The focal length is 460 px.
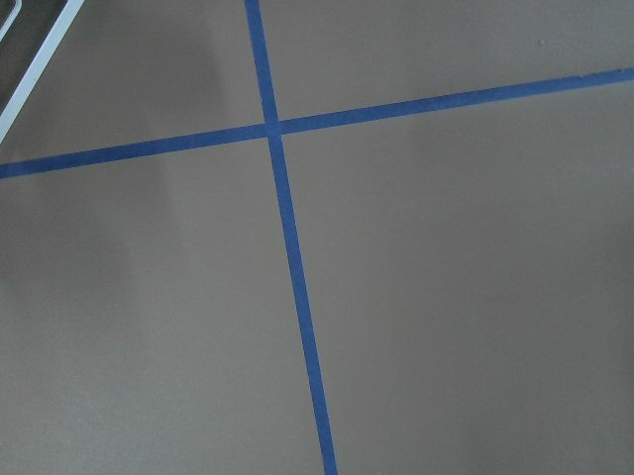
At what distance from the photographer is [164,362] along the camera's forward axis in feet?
1.13

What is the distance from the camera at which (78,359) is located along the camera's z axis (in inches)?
13.35

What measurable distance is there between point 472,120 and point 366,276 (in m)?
0.14

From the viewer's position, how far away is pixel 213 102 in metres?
0.33

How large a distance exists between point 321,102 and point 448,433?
10.79 inches

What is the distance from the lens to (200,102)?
328mm

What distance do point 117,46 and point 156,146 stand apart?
7.4cm

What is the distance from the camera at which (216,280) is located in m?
0.34

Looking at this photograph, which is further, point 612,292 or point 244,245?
point 612,292

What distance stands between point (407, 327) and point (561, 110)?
0.20 m

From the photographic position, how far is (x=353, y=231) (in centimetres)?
34.4

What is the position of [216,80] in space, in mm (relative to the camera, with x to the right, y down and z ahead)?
(-72, -114, 328)

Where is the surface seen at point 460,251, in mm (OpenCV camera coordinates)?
(109, 9, 351)

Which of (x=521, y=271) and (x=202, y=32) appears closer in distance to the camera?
(x=202, y=32)

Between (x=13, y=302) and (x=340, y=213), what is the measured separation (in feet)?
0.81

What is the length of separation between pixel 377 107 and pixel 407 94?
24 millimetres

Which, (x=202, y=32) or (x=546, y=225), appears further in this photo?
(x=546, y=225)

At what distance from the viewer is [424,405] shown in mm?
360

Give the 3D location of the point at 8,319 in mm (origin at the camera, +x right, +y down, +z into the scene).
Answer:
(-224, 57, 333)

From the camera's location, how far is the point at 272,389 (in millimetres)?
351

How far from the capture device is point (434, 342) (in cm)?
35.6
